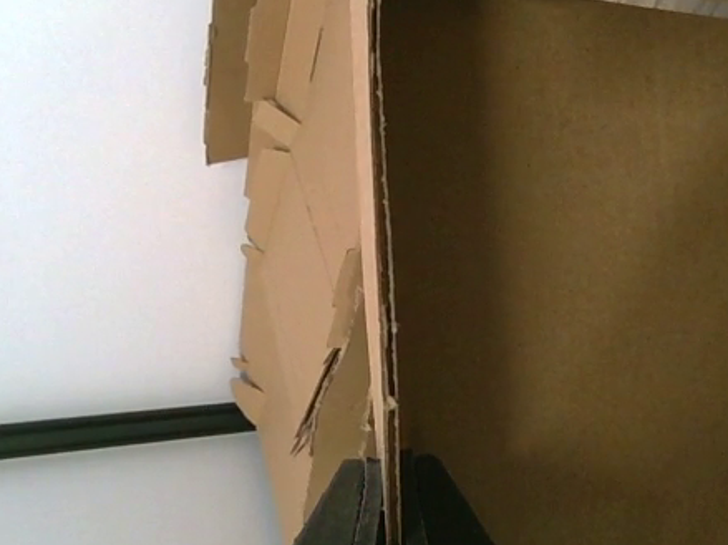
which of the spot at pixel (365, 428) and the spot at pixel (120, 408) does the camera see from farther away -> The spot at pixel (120, 408) sits farther back.
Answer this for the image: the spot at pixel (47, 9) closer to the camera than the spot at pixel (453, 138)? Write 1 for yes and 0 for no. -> 0
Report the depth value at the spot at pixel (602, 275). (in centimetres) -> Roughly 11.3 centimetres from the viewpoint.
